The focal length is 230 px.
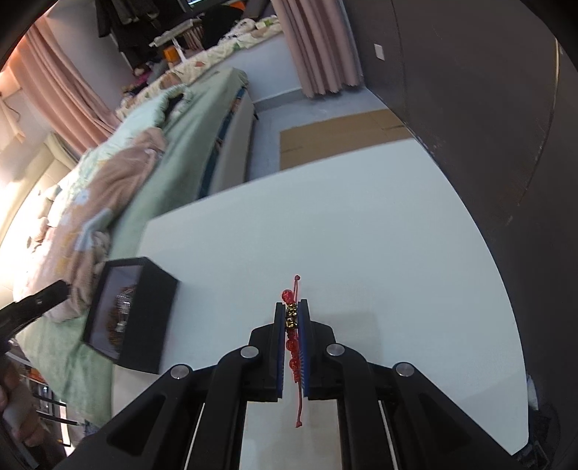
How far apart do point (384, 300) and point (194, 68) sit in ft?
5.97

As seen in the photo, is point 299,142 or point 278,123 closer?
point 299,142

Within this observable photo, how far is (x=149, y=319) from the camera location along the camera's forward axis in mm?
189

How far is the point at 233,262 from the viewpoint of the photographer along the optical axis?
236 millimetres

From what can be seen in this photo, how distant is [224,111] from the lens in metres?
0.87

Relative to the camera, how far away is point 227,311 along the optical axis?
0.673ft

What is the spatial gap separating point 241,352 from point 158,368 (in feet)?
0.61

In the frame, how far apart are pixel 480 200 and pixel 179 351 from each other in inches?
32.81

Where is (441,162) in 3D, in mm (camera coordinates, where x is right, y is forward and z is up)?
(618, 741, 306)

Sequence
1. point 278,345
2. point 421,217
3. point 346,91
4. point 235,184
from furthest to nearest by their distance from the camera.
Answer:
point 346,91 → point 235,184 → point 421,217 → point 278,345

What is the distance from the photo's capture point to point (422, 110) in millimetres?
740

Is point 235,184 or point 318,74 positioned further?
point 318,74

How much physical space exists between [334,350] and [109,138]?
1.25 m

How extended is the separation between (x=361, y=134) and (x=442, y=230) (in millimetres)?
1030

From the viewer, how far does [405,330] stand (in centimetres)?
14.4

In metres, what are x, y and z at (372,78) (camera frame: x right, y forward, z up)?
(0.542, 1.164, 1.038)

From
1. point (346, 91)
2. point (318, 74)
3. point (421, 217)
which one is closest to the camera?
point (421, 217)

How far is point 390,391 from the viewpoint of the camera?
0.05 metres

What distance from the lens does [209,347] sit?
0.616 ft

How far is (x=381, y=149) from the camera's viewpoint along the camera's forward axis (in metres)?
0.26

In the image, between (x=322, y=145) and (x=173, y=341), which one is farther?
(x=322, y=145)

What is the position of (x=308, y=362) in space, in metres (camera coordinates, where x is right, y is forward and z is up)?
(0.007, 0.071, -0.045)

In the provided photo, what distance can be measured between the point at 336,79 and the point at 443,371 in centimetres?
165.8
